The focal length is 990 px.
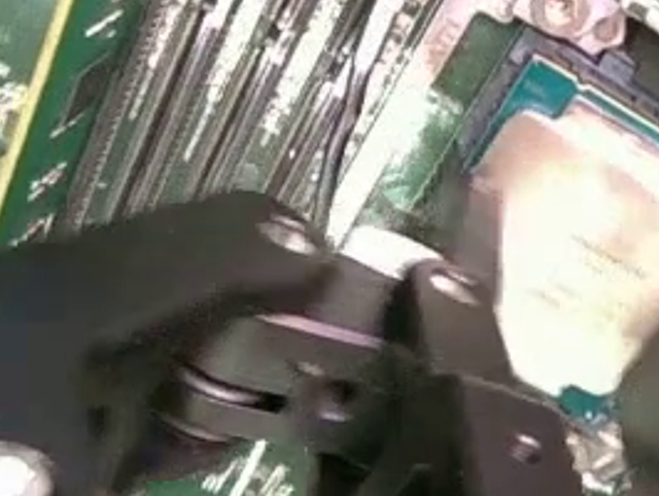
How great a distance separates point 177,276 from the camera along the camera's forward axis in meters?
0.097

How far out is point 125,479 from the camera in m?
0.100

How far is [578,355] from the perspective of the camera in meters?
0.166

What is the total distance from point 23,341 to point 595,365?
0.112 metres

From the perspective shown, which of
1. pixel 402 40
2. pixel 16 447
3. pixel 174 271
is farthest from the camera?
pixel 402 40

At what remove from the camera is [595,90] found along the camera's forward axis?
0.148 meters

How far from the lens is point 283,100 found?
16.2cm

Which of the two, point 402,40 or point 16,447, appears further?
point 402,40

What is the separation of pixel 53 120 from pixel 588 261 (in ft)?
0.270

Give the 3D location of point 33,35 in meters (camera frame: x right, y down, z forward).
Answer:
(-0.045, -0.033, 0.168)

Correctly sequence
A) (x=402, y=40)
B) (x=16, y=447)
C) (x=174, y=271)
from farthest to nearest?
(x=402, y=40) → (x=174, y=271) → (x=16, y=447)

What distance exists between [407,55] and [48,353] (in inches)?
3.59

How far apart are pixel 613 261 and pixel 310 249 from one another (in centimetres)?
6.5

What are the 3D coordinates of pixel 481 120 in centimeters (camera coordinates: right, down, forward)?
(2.4, -2.0, 15.5)

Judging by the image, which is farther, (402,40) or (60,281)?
(402,40)

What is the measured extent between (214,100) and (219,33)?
1.1 cm

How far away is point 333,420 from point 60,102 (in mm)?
65

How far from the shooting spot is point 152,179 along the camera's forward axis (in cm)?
17.2

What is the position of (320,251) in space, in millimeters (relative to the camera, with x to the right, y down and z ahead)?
(-1, 1, 113)

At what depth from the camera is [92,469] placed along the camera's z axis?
0.071 metres

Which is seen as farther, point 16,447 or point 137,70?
point 137,70

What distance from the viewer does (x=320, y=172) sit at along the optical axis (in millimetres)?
167

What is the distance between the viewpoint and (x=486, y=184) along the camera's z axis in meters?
0.145
